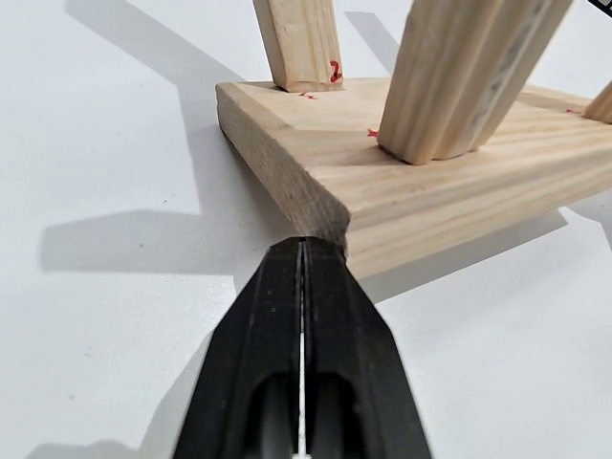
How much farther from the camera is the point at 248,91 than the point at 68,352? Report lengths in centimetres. ~5.0 cm
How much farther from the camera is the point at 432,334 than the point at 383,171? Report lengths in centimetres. ~5.6 cm
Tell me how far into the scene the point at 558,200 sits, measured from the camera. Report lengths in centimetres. ~13.6 cm
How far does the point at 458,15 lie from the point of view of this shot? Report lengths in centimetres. ~7.5 cm
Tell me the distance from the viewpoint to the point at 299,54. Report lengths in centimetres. ~15.3 cm
